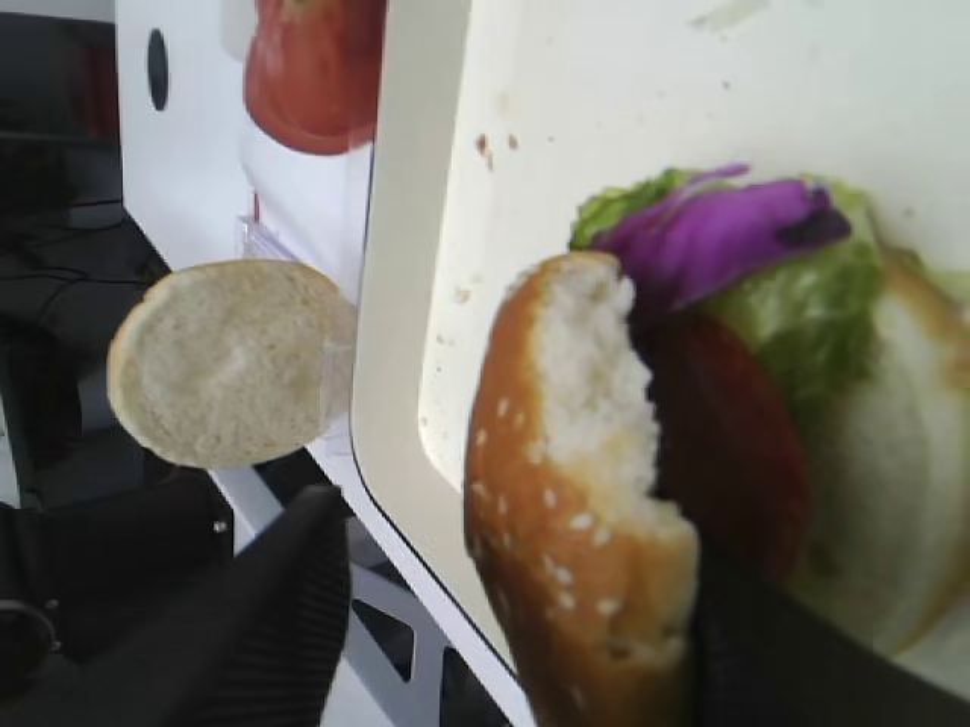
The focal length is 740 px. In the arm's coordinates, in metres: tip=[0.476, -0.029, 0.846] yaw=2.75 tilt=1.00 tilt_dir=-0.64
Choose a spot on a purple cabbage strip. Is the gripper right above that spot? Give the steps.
Purple cabbage strip: at (699, 241)
Going straight down, the gripper lands at: (761, 468)
Gap right in the image ≈ 0.010 m, after correcting for the viewing angle (in raw pixels, the point is left of the landing spot)
Gap up in the image ≈ 0.049 m
Image right, in the arm's axes = (cos(yaw), sin(yaw)) = (cos(2.75), sin(2.75)) = (-0.924, 0.382)
Image up, in the arm's axes = (-sin(yaw), cos(yaw)) = (-0.382, -0.924)
Move = gap right × image right + gap up × image up = 0.010 × (-0.924, 0.382) + 0.049 × (-0.382, -0.924) = (-0.028, -0.041) m
Target = tip + move = (0.476, -0.029) + (-0.028, -0.041) = (0.448, -0.070) m
Length of the move = √((-0.028)² + (-0.041)²) = 0.050 m
Lined up (within 0.02 m)? 0.050 ≥ 0.02, so no
